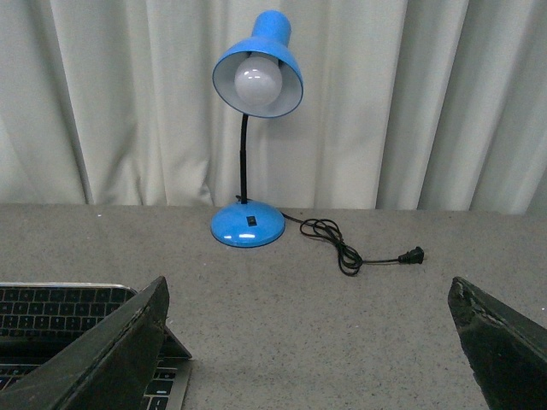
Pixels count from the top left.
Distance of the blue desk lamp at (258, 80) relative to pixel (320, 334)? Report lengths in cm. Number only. 32.0
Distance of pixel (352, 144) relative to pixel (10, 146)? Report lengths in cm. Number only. 64.6
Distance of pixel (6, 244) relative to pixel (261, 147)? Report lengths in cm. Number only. 48.3
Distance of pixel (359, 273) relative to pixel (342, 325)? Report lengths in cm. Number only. 11.0
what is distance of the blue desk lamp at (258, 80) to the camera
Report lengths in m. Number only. 0.399
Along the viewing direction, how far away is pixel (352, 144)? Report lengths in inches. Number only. 25.2
